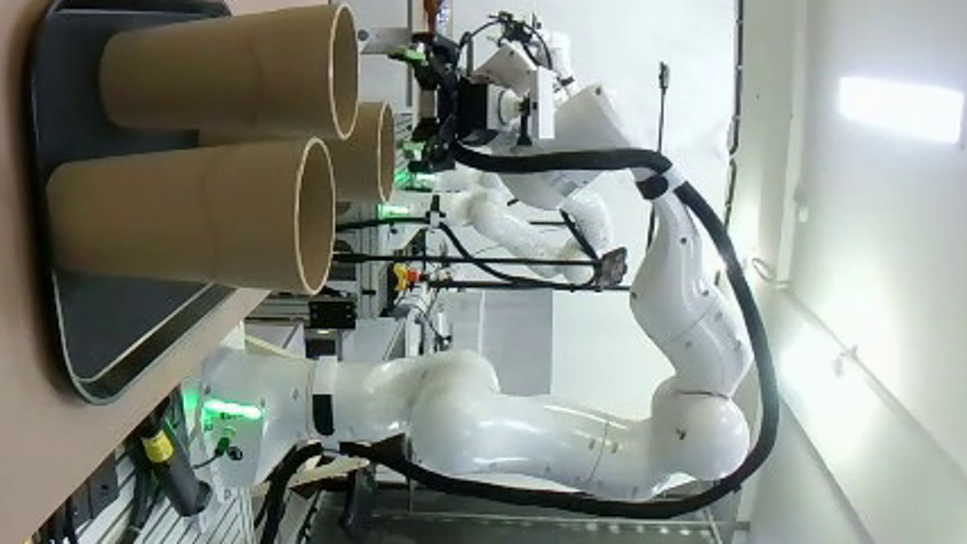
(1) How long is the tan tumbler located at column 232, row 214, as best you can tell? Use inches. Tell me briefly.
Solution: 6.4 inches.
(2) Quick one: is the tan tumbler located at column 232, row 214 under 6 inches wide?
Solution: Yes.
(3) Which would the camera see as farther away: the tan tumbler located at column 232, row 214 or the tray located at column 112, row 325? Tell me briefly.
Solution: Probably the tray.
